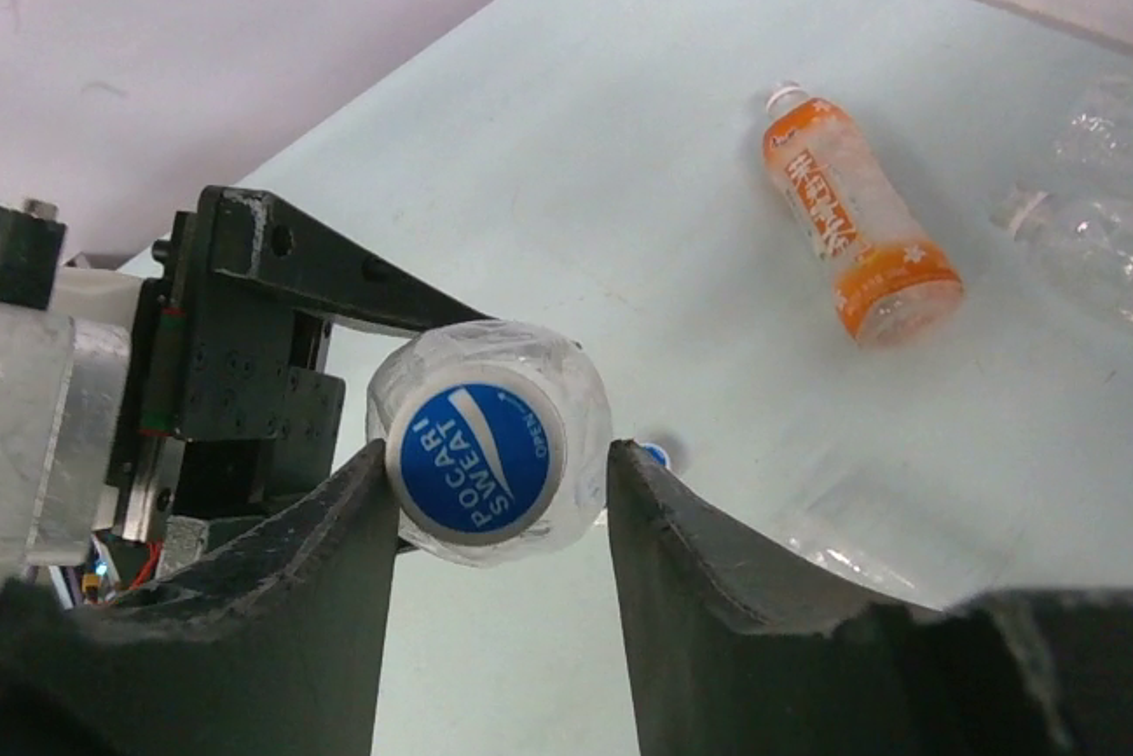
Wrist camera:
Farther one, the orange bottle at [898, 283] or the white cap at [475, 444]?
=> The orange bottle.
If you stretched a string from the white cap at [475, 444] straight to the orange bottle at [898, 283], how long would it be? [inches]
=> 15.2in.
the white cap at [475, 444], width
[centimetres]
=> 2.8cm.
